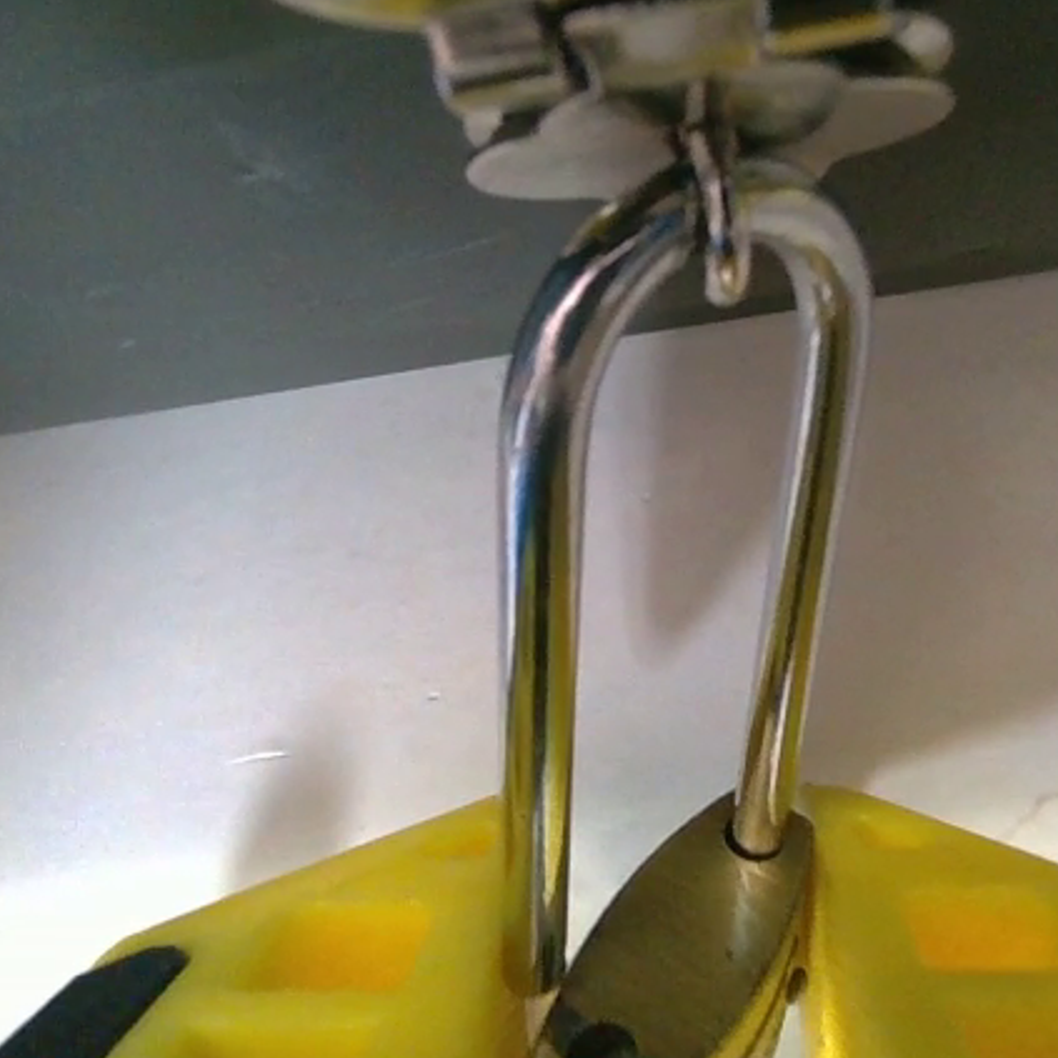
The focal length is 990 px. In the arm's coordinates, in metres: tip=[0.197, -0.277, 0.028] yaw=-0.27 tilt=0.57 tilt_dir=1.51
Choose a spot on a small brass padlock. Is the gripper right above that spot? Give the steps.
Small brass padlock: at (701, 939)
Spot straight below the gripper: (674, 834)
Gap right in the image ≈ 0.004 m
Gap up in the image ≈ -0.004 m
Image right, in the arm's axes = (cos(yaw), sin(yaw)) = (cos(-0.27), sin(-0.27)) = (0.964, -0.267)
Image up, in the arm's axes = (-sin(yaw), cos(yaw)) = (0.267, 0.964)
Move = gap right × image right + gap up × image up = 0.004 × (0.964, -0.267) + (-0.004) × (0.267, 0.964) = (0.003, -0.005) m
Goal = tip + move = (0.197, -0.277) + (0.003, -0.005) = (0.200, -0.282) m
Distance to move = √(0.003² + (-0.005)²) = 0.006 m
Lined up (within 0.02 m)? 0.006 < 0.02, so yes
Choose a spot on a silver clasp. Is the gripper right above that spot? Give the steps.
Silver clasp: at (656, 36)
Spot straight below the gripper: (674, 834)
Gap right in the image ≈ 0.008 m
Gap up in the image ≈ 0.048 m
Image right, in the arm's axes = (cos(yaw), sin(yaw)) = (cos(-0.27), sin(-0.27)) = (0.964, -0.267)
Image up, in the arm's axes = (-sin(yaw), cos(yaw)) = (0.267, 0.964)
Move = gap right × image right + gap up × image up = 0.008 × (0.964, -0.267) + 0.048 × (0.267, 0.964) = (0.021, 0.044) m
Goal = tip + move = (0.197, -0.277) + (0.021, 0.044) = (0.218, -0.233) m
Distance to move = √(0.021² + 0.044²) = 0.049 m
Lined up (within 0.02 m)? 0.049 ≥ 0.02, so no
